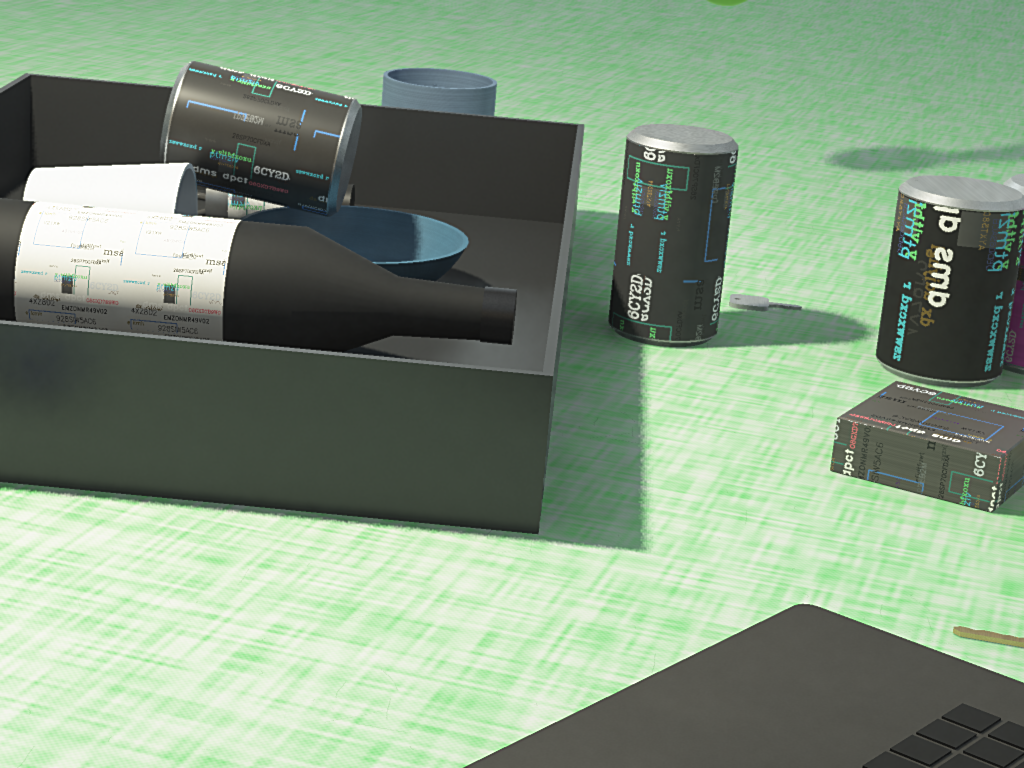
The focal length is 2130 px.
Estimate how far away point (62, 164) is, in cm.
153.3
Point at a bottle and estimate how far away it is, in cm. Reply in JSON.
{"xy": [222, 282], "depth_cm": 111.1}
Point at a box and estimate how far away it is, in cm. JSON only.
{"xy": [933, 445], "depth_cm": 104.1}
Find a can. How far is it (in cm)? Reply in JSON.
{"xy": [672, 234], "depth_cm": 123.6}
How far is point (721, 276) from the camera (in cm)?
126.4
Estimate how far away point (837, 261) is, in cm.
149.7
